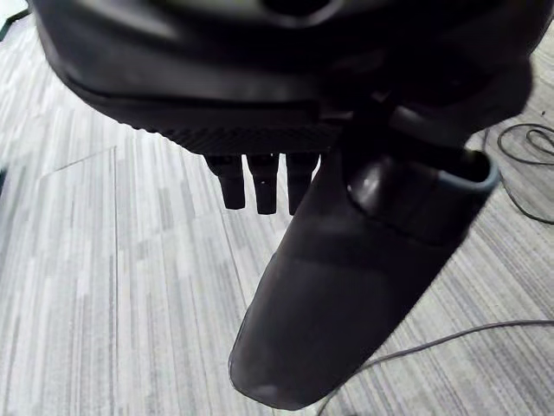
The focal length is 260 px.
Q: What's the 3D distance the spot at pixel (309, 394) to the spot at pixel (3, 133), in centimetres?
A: Best guess: 184.4 centimetres.
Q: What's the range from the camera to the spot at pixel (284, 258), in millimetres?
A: About 76 millimetres from the camera.
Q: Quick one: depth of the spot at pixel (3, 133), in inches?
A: Somewhere near 48.4 inches.
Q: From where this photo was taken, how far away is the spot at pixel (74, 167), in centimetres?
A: 97.2 centimetres or so.
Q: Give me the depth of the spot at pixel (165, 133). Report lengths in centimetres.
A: Estimated at 6.6 centimetres.
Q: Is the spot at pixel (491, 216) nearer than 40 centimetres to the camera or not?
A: no
